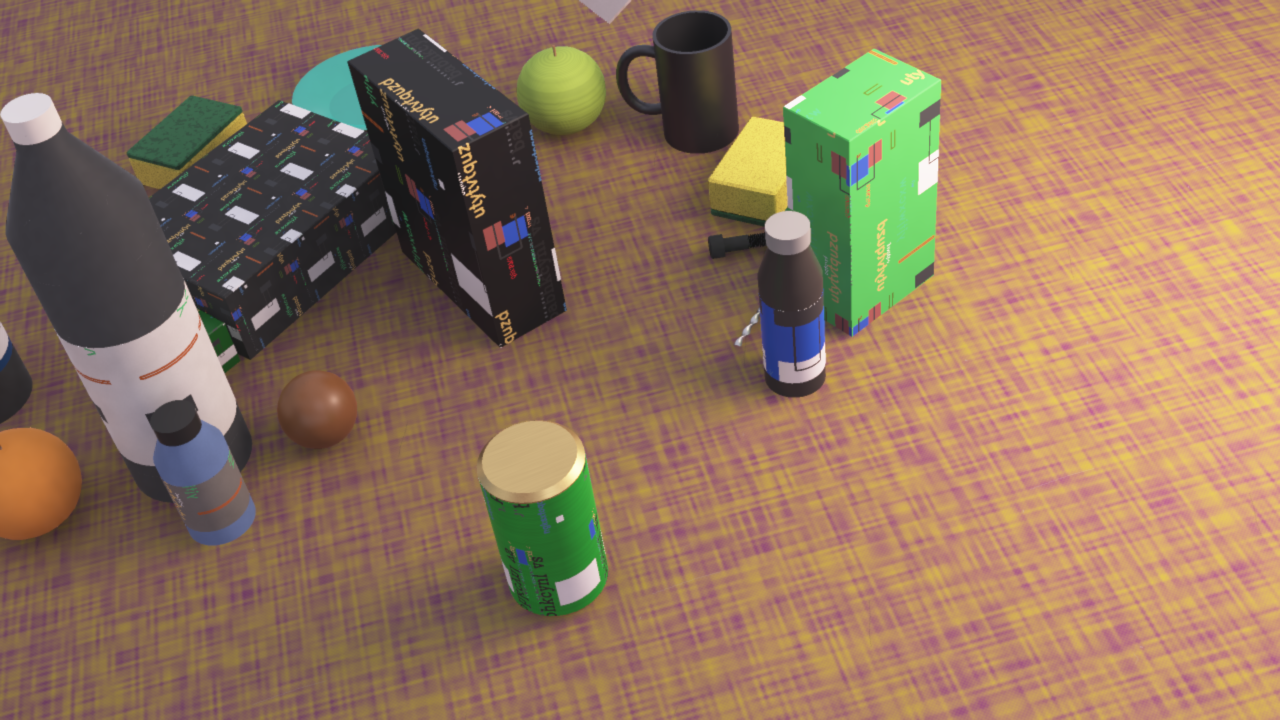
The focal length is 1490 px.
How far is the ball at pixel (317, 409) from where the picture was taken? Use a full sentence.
From where the picture was taken, the ball at pixel (317, 409) is about 105.1 centimetres away.
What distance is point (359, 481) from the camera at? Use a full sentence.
The z-distance from the camera to point (359, 481) is 106.3 centimetres.
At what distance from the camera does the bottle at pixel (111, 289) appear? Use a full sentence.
From the viewpoint of this photo, the bottle at pixel (111, 289) is 93.1 centimetres away.
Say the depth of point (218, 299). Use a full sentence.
Relative to the camera, point (218, 299) sits at a depth of 112.8 centimetres.
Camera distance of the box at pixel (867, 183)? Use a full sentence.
Seen from the camera, the box at pixel (867, 183) lies at a depth of 102.5 centimetres.
